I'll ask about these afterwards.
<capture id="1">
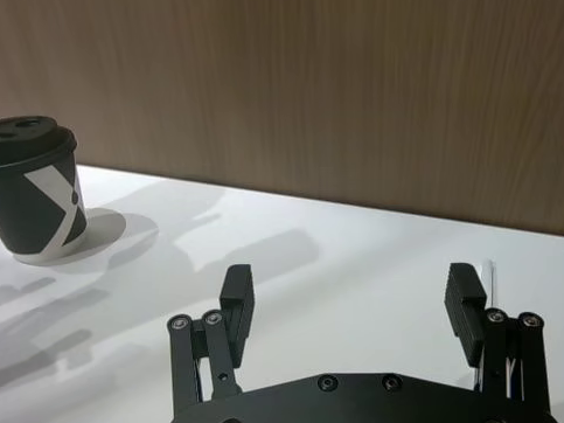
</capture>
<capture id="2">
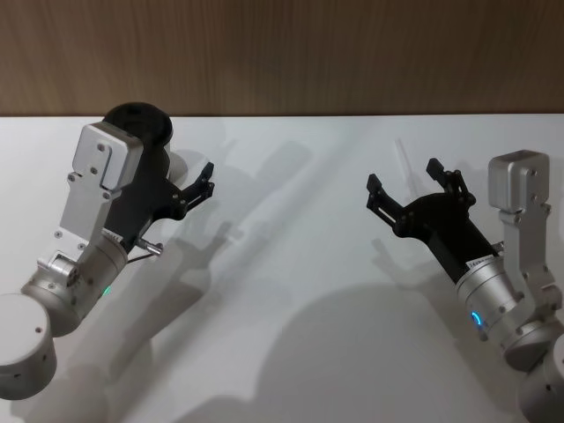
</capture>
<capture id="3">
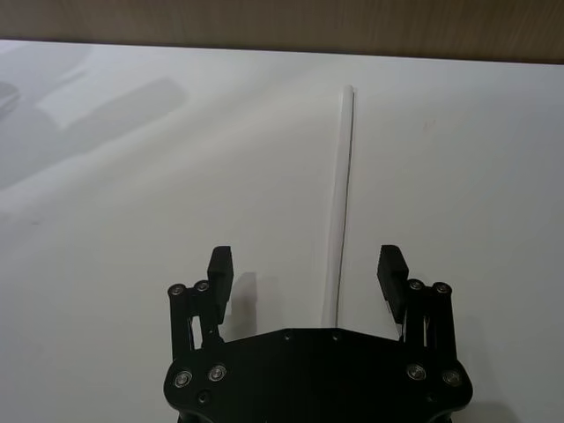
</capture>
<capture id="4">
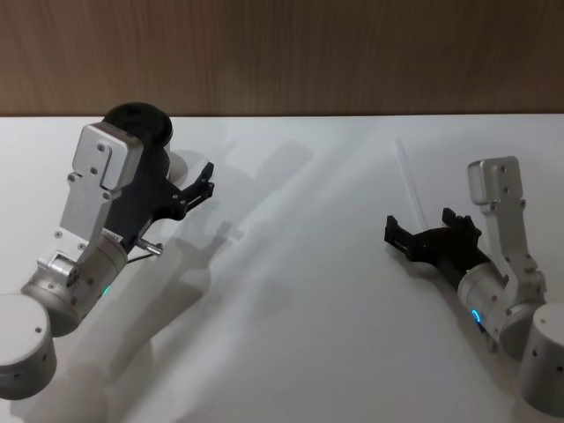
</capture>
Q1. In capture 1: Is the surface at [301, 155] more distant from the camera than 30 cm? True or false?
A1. true

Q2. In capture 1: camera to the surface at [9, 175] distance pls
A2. Depth: 36.0 cm.

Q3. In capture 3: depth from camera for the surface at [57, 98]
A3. The surface at [57, 98] sits about 31.2 cm away.

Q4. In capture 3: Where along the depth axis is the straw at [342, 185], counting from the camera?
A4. Maybe 23.3 cm.

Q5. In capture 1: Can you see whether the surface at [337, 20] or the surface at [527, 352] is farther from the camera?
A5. The surface at [337, 20], I'd say.

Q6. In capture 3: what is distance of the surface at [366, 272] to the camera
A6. About 19.1 cm.

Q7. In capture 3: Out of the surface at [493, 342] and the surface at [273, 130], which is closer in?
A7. The surface at [493, 342].

